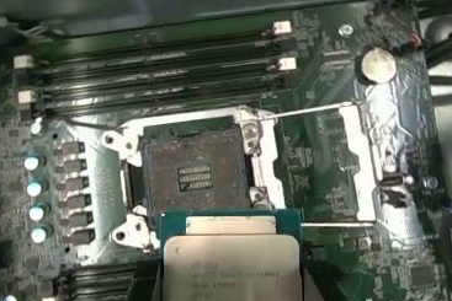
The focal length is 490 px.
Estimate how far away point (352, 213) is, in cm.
28.1
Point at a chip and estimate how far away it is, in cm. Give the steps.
Pixel: (193, 173)
Edges: (143, 181), (245, 167)
Apparent size = sqrt((245 - 143)**2 + (181 - 167)**2) = 103 px
Physical size ~ 5.9 cm
Distance = focal length * physical size / apparent size = 490 * 5.9 / 103 = 28.1 cm
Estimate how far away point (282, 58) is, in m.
0.271
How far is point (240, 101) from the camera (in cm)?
28.6
